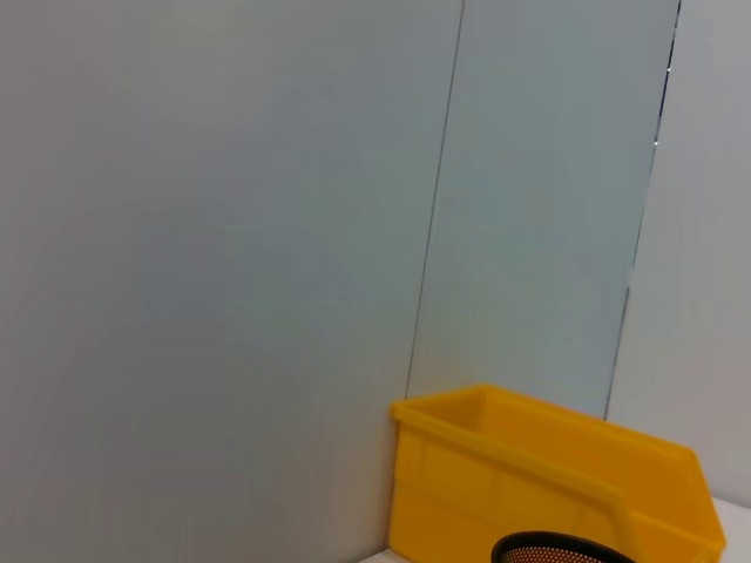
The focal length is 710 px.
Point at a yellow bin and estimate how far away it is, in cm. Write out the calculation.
Position in the image: (496, 462)
Endpoints: (396, 474), (701, 474)
Apparent size = 701 − 396 = 305 px
Actual size ≈ 22.4 cm
Distance = focal length × actual size / apparent size = 710 × 22.4 / 305 = 52.1 cm
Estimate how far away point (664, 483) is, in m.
0.542
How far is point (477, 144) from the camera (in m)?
0.572
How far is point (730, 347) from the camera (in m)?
0.784
